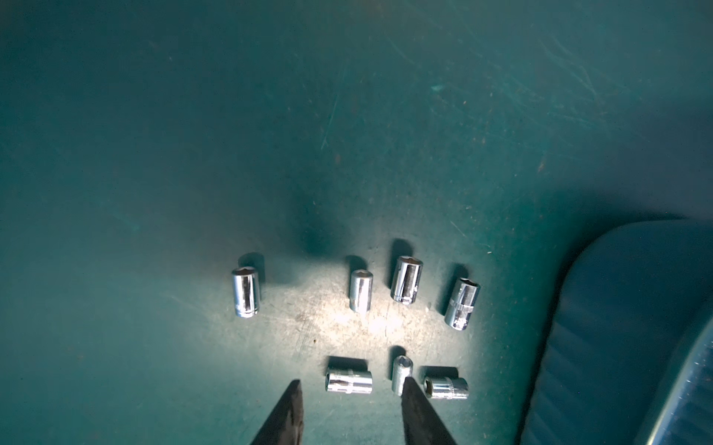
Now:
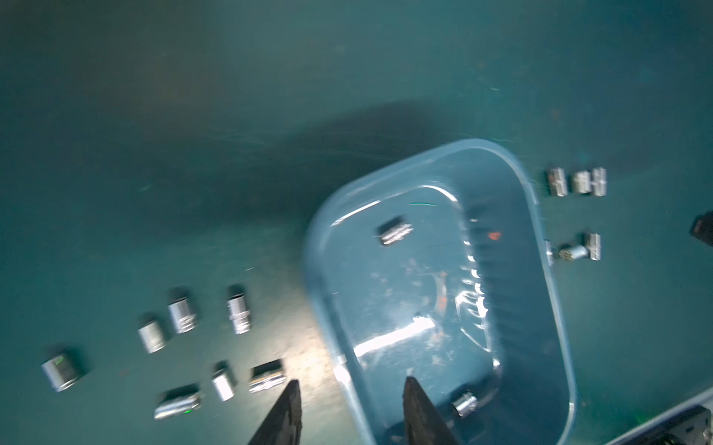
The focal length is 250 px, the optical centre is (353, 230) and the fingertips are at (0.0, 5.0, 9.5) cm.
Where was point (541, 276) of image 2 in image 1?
out of view
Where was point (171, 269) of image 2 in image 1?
[412, 215]
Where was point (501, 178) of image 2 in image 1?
out of view
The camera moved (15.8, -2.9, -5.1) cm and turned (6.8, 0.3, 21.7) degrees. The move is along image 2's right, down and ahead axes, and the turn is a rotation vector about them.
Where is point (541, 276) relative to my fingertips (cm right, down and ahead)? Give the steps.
Match in image 1: out of view, so can't triangulate
Estimated depth ~ 17.8 cm
Right of the camera ~ 13.5 cm
Down from the camera ~ 3.1 cm
From the fingertips = (right, down, depth) - fingertips = (13.5, 3.1, 17.8) - (0.0, 5.0, 9.5) = (13.5, -1.9, 8.3) cm
Between the fingers? no
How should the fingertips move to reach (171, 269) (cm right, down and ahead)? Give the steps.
Match in image 1: (412, 215)
Lens distortion: small
Corrected for the turn = (412, 215) rotated by (-6.8, -0.3, -21.7) degrees = (406, 224)
Shift in x = 406 - 171 = 235 px
Pixels from centre = 406 - 353 = 53 px
Depth = (focal length * move right - pixels from centre * move ahead) / shift = (250 * 15.8 - 53 * (-5.1)) / 235 = (3950 - (-270.3)) / 235 = 4220.3 / 235 = 18.0 cm
Right of the camera ~ -13.1 cm
Down from the camera ~ 2.6 cm
From the fingertips = (right, down, depth) - fingertips = (-13.1, 2.6, 18.0) - (0.0, 5.0, 9.5) = (-13.1, -2.4, 8.5) cm
Between the fingers? no
